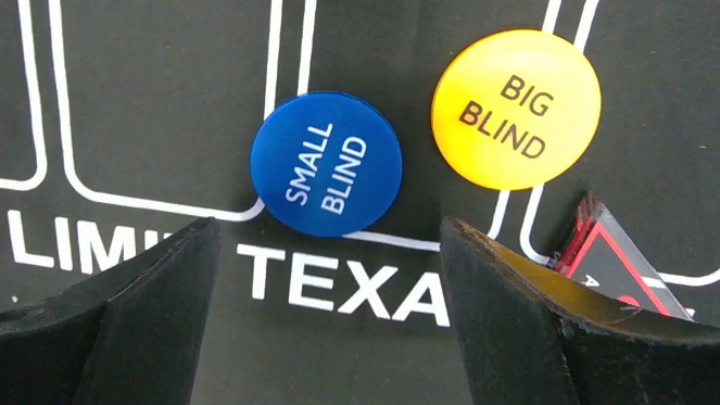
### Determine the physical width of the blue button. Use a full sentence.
A gripper closing on the blue button needs an opening of about 1.9 inches.

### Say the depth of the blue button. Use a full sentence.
In camera coordinates, the blue button has a depth of 5.8 inches.

